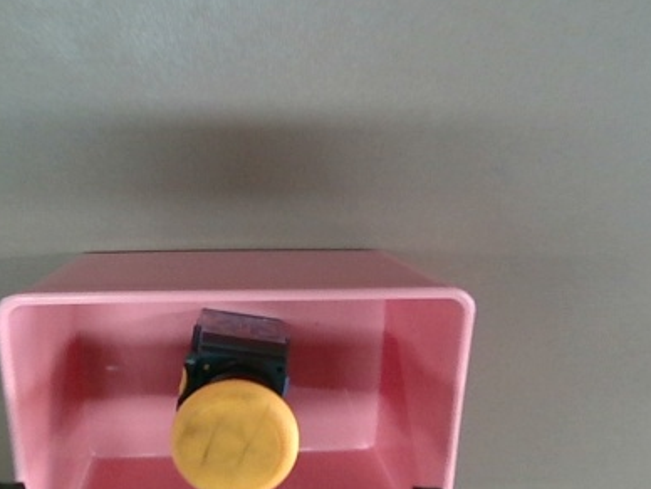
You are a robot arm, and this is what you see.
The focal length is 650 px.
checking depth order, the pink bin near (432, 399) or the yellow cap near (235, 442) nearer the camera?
yellow cap
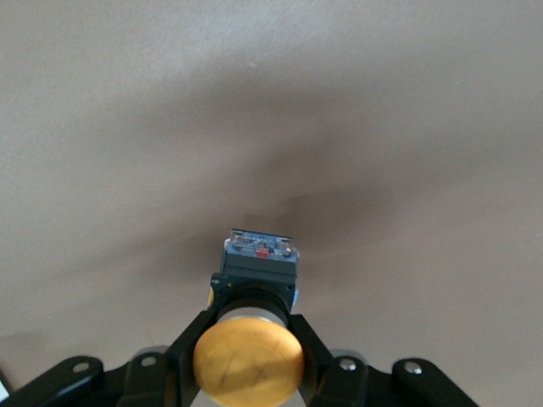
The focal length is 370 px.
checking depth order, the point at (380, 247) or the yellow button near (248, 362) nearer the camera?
yellow button near (248, 362)
